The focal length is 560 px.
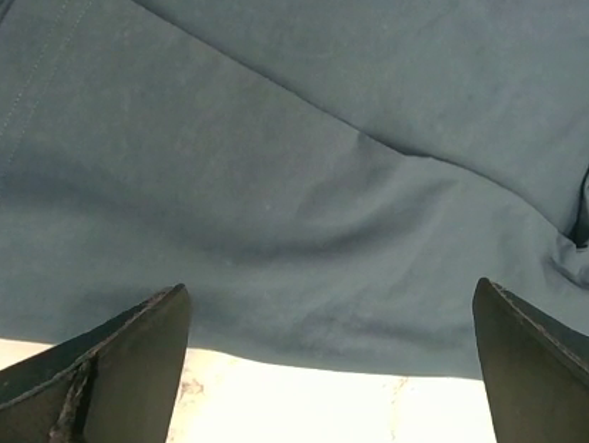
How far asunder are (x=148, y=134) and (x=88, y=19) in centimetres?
4.9

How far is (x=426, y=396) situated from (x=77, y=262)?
25.6cm

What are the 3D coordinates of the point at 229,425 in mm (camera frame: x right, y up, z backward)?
(-35, -112, -310)

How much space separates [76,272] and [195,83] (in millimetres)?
95

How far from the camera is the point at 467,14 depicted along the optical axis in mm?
297

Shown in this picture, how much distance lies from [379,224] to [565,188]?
0.541 feet

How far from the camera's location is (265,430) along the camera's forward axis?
32.4cm

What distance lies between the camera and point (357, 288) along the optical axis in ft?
1.057

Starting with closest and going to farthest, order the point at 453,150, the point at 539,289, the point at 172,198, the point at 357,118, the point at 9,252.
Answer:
the point at 9,252 < the point at 172,198 < the point at 357,118 < the point at 453,150 < the point at 539,289

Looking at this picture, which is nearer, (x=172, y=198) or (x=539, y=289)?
(x=172, y=198)

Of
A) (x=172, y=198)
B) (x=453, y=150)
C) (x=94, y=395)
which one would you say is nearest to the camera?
(x=94, y=395)

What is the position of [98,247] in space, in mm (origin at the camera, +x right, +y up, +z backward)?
(-83, -11, -244)

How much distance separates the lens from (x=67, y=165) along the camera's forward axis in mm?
228

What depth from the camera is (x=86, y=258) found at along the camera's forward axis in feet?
0.799

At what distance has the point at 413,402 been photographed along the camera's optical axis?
0.381 m

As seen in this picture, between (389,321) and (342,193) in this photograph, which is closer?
(342,193)

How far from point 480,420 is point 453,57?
285 mm

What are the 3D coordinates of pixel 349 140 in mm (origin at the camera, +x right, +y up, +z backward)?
(28, 42, -286)

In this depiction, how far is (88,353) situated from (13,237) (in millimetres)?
151

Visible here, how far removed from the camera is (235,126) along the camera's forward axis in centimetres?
25.5

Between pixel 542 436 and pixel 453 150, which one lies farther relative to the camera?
pixel 453 150

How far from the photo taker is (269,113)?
0.261m

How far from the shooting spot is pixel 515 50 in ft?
1.055
